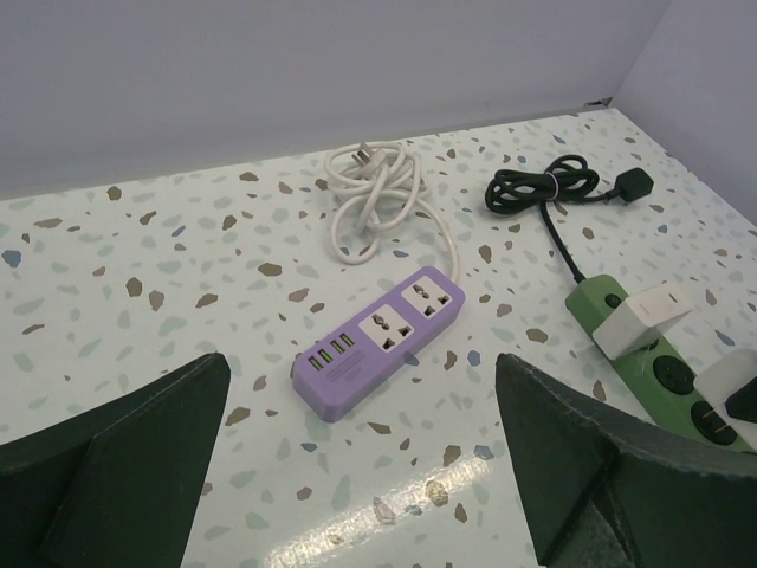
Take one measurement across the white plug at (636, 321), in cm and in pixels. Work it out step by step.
Physical size ~ 7.6 cm
Endpoints: (602, 349), (679, 288)
Apparent size = sqrt((679 - 602)**2 + (349 - 288)**2) = 98 px
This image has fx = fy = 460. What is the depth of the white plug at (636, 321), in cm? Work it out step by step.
Distance from the camera = focal length * physical size / apparent size = 460 * 7.6 / 98 = 35.7 cm
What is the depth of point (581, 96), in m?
0.737
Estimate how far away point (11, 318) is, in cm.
34.7
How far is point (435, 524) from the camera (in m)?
0.312
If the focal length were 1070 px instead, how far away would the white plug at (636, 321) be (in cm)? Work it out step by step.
Distance from the camera = focal length * physical size / apparent size = 1070 * 7.6 / 98 = 83.0 cm
